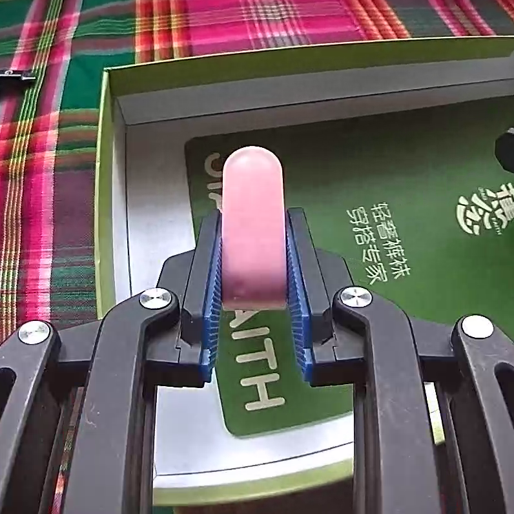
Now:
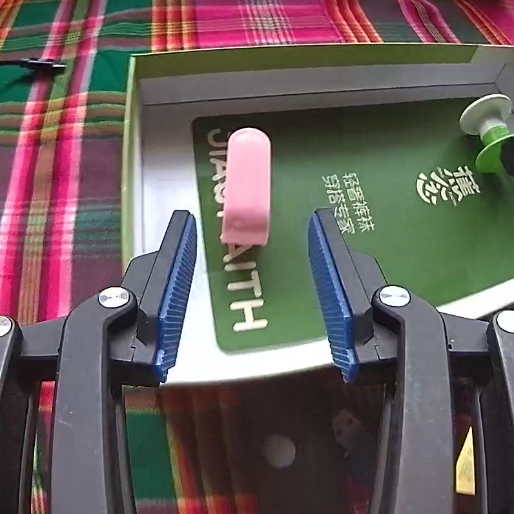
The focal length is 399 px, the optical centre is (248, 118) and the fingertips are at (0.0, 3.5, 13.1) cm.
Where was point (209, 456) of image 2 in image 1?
out of view
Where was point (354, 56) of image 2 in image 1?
[376, 56]
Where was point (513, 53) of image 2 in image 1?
out of view
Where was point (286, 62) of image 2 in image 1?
[295, 66]
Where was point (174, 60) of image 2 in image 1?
[157, 71]
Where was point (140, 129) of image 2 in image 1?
[121, 158]
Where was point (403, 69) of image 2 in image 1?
[433, 67]
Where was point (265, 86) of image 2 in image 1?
[272, 94]
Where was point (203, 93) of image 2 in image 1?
[198, 107]
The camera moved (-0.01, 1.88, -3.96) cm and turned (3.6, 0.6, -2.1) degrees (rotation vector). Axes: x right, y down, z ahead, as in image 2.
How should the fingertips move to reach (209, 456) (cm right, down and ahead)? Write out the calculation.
Match in image 1: out of view, so can't triangulate
Depth ≈ 10.4 cm
Right of the camera ≈ -1.4 cm
Down from the camera ≈ 12.1 cm
Offset = (right, down, depth) − fingertips = (-1.4, 12.1, 10.4) − (0.0, 3.5, 13.1) = (-1.4, 8.6, -2.7) cm
Between the fingers? no
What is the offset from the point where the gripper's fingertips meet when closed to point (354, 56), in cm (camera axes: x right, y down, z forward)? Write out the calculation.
Match in image 1: (376, 56)
Lens distortion: small
Without the rotation = (376, 56) rotated by (-3.6, -0.6, 2.1) degrees = (372, 86)
Shift in y = 86 − 56 = 30 px
Pixels from centre = 86 − 118 = -32 px
Depth = (focal length × move down − pixels from centre × move ahead) / shift = (399 × 1.88 − (-32) × (-3.96)) / 30 = (750.12 − 126.72) / 30 = 623.4 / 30 = 20.8 cm
Right of the camera ≈ 5.7 cm
Down from the camera ≈ -3.4 cm
Offset = (right, down, depth) − fingertips = (5.7, -3.4, 20.8) − (0.0, 3.5, 13.1) = (5.7, -6.9, 7.7) cm
Between the fingers? no
